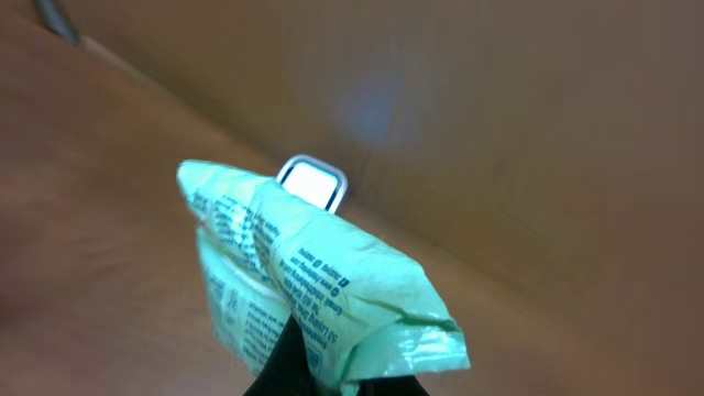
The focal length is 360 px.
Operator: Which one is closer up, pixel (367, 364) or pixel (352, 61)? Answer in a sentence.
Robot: Pixel (367, 364) is in front.
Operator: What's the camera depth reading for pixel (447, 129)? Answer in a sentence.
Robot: I'd estimate 0.408 metres.
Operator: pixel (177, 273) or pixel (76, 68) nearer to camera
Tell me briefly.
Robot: pixel (177, 273)
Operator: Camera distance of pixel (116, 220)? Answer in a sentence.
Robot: I'd estimate 0.467 metres.
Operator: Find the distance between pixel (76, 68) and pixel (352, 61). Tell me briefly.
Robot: 0.518 metres
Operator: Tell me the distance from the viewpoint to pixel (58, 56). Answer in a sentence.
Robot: The camera is 0.616 metres from pixel (58, 56).
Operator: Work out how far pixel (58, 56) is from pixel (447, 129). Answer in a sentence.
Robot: I'd say 0.673 metres.
